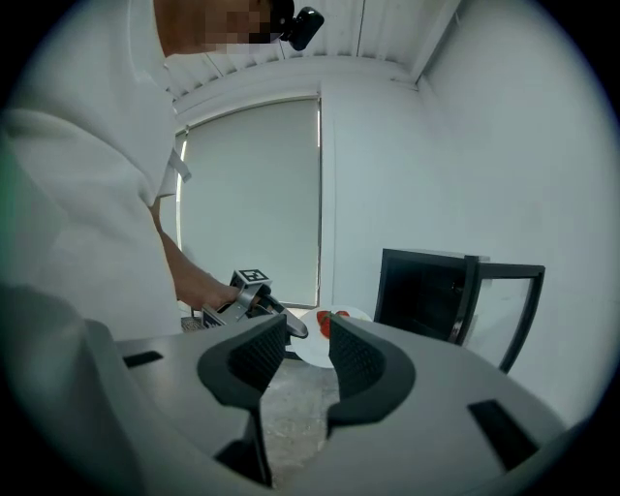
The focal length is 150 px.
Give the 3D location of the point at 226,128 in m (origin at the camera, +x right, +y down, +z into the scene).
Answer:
(-0.947, -1.339, 1.266)

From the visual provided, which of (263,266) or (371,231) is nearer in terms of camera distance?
(371,231)

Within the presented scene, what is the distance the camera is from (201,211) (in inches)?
54.90

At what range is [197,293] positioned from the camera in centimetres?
23.0

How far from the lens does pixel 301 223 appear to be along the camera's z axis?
4.045ft

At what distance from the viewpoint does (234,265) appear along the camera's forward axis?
1396mm

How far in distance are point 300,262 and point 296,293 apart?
0.297m

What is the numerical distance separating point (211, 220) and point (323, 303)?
1.394 meters

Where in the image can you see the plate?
(308, 348)

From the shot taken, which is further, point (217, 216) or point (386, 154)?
point (217, 216)

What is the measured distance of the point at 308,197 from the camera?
1.200 meters

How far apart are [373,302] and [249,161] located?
5.510 ft

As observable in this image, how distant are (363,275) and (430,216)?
2.196 ft

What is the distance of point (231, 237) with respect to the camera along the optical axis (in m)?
1.370

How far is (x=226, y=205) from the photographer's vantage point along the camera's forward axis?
4.414ft

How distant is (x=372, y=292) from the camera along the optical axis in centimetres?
102.4

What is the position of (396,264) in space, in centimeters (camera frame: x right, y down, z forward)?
(37.7, 8.2, 57.9)
